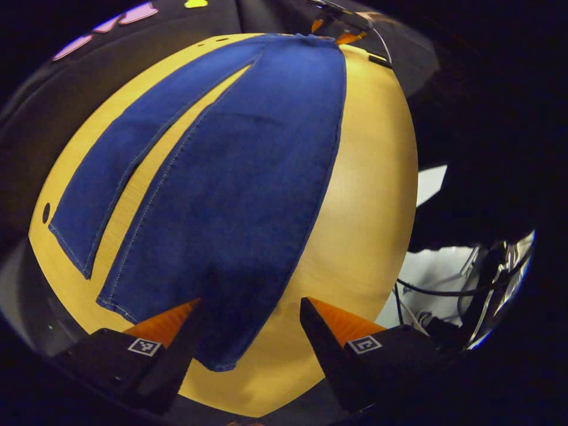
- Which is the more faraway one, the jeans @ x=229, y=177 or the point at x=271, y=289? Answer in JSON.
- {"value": "jeans @ x=229, y=177"}
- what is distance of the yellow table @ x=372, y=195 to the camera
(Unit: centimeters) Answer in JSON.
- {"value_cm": 18.4}
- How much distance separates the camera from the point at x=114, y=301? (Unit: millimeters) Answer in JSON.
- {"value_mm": 126}
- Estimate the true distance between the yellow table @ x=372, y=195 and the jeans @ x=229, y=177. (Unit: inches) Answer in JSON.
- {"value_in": 5.9}
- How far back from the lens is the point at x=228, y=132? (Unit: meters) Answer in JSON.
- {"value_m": 0.200}
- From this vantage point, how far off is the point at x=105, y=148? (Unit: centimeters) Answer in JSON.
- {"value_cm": 19.5}
